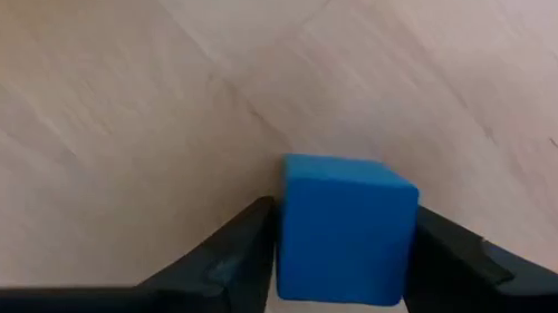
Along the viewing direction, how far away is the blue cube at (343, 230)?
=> 8.1 centimeters
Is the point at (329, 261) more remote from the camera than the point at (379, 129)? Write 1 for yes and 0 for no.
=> 0
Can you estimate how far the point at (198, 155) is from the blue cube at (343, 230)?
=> 4.8 centimeters
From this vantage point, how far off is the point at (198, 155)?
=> 10.5 centimeters
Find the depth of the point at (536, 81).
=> 10.3 centimeters
